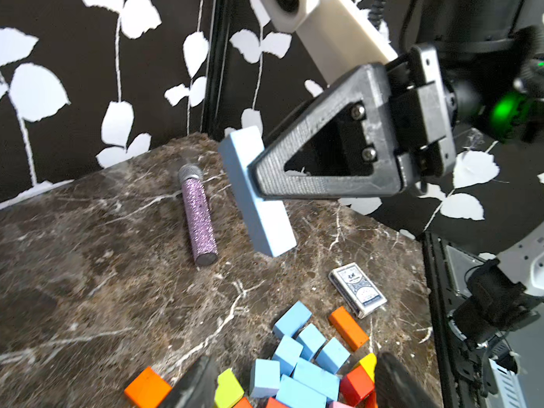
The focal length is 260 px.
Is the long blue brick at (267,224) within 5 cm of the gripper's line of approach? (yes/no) yes
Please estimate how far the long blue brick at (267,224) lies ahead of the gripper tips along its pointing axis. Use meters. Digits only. 0.049
